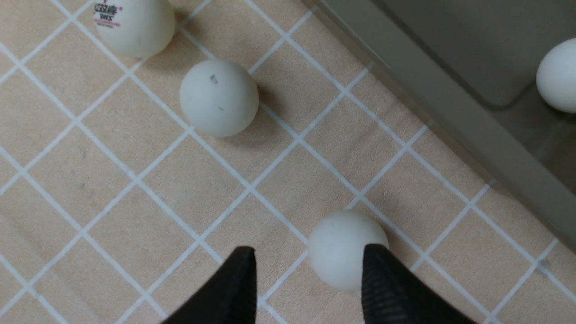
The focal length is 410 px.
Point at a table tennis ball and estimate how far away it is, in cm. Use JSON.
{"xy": [347, 230], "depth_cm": 19.0}
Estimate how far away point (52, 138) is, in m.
0.227
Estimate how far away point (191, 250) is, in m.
0.221
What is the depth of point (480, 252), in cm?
22.6
